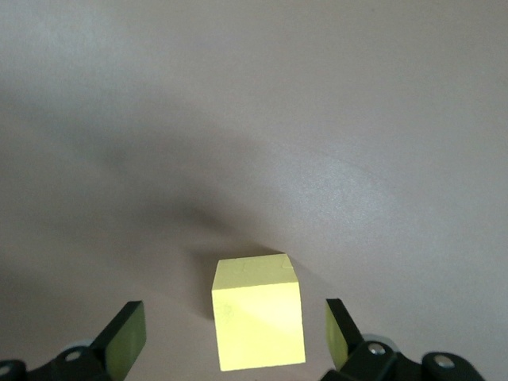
TCP lateral offset to the loose yellow block at pixel (259, 321): 1.3cm to the right
remaining stroke from fingertips to the loose yellow block at pixel (259, 321): 3.8cm
Own-frame vertical gripper shift toward the loose yellow block at pixel (259, 321): Down
